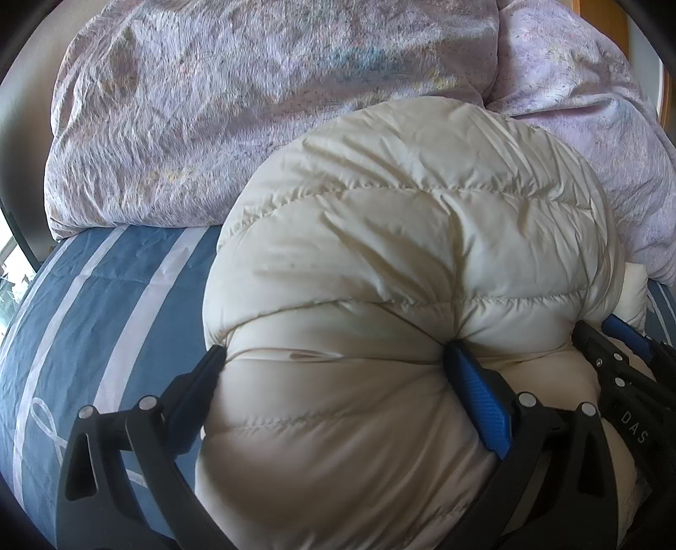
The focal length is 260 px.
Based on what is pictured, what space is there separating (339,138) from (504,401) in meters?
0.113

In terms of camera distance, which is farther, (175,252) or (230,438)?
(175,252)

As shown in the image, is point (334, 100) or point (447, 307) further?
point (334, 100)

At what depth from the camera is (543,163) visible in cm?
8.4

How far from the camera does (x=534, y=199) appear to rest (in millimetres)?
85

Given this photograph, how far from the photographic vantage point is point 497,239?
3.24 inches

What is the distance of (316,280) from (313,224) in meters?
0.020

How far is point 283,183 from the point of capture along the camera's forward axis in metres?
0.097

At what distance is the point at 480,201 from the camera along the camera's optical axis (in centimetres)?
8.4

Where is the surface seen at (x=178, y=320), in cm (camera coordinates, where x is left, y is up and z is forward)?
(11.3, -3.3, 16.0)

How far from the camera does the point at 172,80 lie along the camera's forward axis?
0.156m

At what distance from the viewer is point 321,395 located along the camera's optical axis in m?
0.073

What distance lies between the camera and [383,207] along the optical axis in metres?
0.086

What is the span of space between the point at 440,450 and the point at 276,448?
5.2cm

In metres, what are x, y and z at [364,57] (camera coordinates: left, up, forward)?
(-0.021, 0.166, 0.147)

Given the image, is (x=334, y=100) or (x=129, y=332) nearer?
(x=129, y=332)

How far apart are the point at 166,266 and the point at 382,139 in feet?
0.670

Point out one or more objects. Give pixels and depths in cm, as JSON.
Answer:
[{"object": "rumpled lilac duvet", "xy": [253, 105], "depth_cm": 17.6}, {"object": "cream quilted puffer jacket", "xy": [402, 253], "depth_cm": 8.4}]
